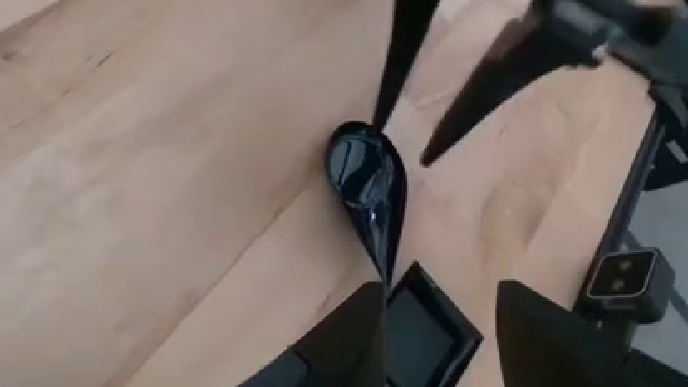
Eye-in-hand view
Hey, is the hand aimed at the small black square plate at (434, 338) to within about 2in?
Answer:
No.
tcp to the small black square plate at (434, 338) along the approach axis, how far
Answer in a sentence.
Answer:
Looking down the gripper's axis, the fingertips are behind the small black square plate at (434, 338) by 164mm.
